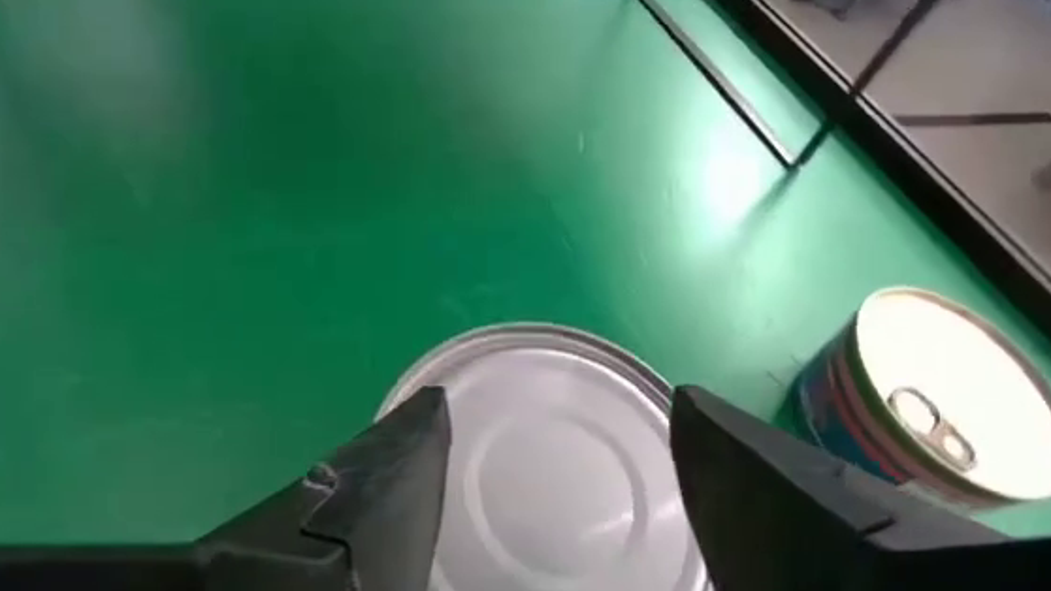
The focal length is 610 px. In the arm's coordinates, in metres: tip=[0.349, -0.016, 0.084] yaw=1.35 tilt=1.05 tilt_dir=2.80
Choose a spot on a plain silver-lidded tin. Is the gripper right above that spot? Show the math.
Plain silver-lidded tin: at (547, 486)
Where the gripper would land: (520, 494)
Error right in the image: about 0.007 m
Error up in the image: about 0.003 m
Image right, in the arm's axes = (cos(yaw), sin(yaw)) = (cos(1.35), sin(1.35)) = (0.219, 0.976)
Image up, in the arm's axes = (-sin(yaw), cos(yaw)) = (-0.976, 0.219)
Move = error right * image right + error up * image up = 0.007 * (0.219, 0.976) + 0.003 * (-0.976, 0.219) = (-0.001, 0.007) m
Goal = tip + move = (0.349, -0.016) + (-0.001, 0.007) = (0.348, -0.009) m
Distance to move = sqrt((-0.001)^2 + 0.007^2) = 0.007 m
Lined up (within 0.02 m)? 0.007 < 0.02, so yes
